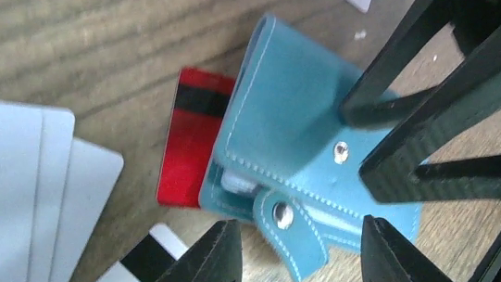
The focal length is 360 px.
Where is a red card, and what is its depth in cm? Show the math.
Position in the image: (202, 95)
Endpoints: (173, 205), (208, 73)
Apparent size = sqrt((208 - 173)^2 + (205 - 73)^2) = 137 px
True size ≈ 5.3 cm
Depth = focal length * true size / apparent size = 360 * 5.3 / 137 = 13.9 cm
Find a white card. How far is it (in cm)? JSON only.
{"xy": [95, 165], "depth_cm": 12.1}
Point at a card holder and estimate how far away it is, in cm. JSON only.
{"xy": [282, 173], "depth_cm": 13.4}
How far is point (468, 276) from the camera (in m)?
0.213
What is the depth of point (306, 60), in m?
0.152
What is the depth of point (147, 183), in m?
0.130
